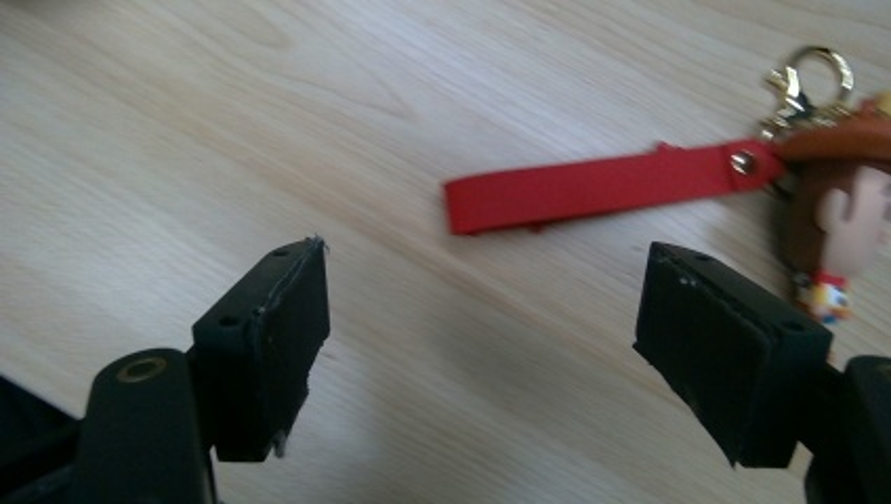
Can you estimate how far the cowboy figure keychain at (824, 141) is from the red strap at (530, 196), in cm? Roughly is fine.
Answer: 8 centimetres
width check, the red strap at (530, 196) vs 4 centimetres: is it wider
Return a boolean.
Answer: false
Where along the depth axis is the red strap at (530, 196), counting from the camera, in cm? Roughly is fine.
Answer: 14 centimetres
Where along the depth axis is the cowboy figure keychain at (824, 141), counting from the camera, in cm? Roughly is fine.
Answer: 13 centimetres
Can u tell how long the red strap at (530, 196) is
Use cm. Roughly is fine.
Answer: 10 centimetres
